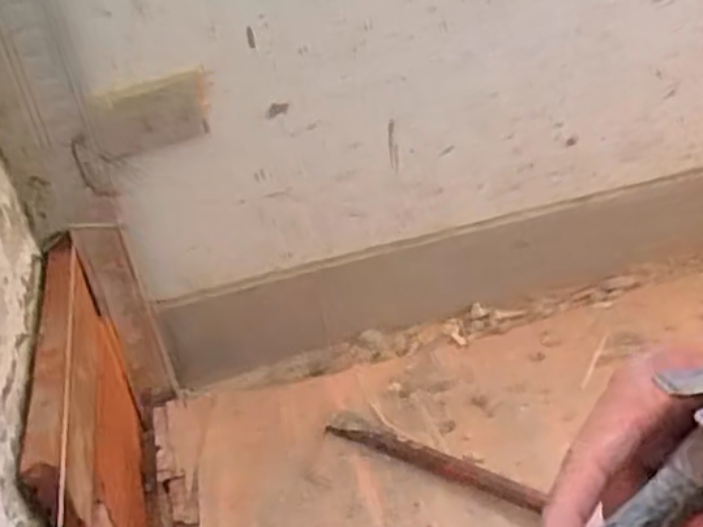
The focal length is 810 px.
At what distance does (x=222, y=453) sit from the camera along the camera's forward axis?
623 millimetres

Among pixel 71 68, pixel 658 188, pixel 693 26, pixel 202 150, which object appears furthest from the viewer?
pixel 658 188

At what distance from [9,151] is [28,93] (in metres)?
0.05

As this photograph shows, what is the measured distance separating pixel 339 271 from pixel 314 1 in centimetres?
22.9

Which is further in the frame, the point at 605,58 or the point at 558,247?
the point at 558,247

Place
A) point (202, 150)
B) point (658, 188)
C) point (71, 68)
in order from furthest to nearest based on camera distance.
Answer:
point (658, 188) > point (202, 150) > point (71, 68)

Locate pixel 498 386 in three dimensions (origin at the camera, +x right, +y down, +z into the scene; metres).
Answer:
(0.120, 0.100, 0.658)

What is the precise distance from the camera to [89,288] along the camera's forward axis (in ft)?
1.95

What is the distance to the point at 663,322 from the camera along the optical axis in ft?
2.27

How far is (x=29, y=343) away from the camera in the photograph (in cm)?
48.9

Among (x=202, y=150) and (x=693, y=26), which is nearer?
(x=202, y=150)

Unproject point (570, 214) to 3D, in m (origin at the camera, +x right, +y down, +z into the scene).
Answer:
(0.191, -0.043, 0.706)

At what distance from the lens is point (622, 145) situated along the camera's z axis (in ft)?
2.22

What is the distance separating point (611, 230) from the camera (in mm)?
726

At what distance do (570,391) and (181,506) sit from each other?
0.31m

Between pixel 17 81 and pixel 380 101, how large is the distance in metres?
0.25

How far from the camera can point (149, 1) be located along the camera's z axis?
0.51m

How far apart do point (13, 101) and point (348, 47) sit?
22.3 centimetres

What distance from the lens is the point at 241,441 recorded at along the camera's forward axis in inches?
24.98

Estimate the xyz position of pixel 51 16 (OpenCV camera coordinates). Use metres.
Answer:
(-0.178, -0.147, 0.482)

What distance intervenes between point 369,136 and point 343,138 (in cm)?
2.1

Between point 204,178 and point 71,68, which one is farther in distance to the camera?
point 204,178

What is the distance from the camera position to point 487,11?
1.889ft
